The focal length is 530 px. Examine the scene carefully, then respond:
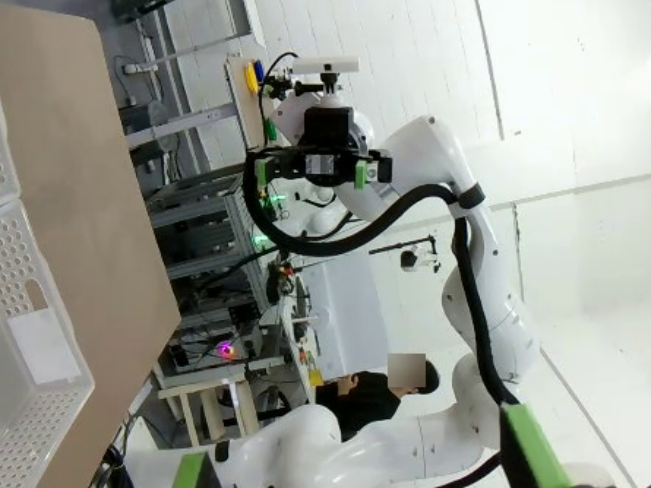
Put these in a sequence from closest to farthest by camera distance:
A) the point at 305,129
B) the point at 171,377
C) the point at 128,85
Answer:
the point at 305,129, the point at 171,377, the point at 128,85

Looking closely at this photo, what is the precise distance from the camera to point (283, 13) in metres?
3.645

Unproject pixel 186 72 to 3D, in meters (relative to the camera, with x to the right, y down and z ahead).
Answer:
(-1.010, -1.261, 3.664)

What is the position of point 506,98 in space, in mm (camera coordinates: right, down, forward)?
(1359, -1120, 3776)

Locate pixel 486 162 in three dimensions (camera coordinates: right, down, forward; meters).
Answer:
(1.241, -0.643, 3.974)

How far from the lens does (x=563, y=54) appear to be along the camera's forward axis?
142.24 inches

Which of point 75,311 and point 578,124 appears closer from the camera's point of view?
point 75,311

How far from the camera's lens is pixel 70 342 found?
0.498m

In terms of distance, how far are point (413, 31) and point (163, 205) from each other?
7.261 feet

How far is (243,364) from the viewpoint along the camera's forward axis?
2769 millimetres

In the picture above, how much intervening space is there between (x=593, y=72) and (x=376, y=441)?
382.9 centimetres

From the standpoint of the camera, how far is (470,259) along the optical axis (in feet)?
2.387

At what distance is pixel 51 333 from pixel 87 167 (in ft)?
1.121

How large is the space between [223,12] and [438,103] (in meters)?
1.705

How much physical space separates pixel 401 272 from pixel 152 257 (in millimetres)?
3293

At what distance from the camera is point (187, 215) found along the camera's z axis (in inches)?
97.94

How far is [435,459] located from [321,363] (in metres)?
2.248

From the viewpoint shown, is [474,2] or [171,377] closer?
[171,377]

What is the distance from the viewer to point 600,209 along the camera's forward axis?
4.011 meters

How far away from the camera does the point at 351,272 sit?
3.341m

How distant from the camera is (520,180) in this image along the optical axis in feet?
13.135

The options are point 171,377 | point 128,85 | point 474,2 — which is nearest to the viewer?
point 171,377

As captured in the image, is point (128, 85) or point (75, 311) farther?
point (128, 85)
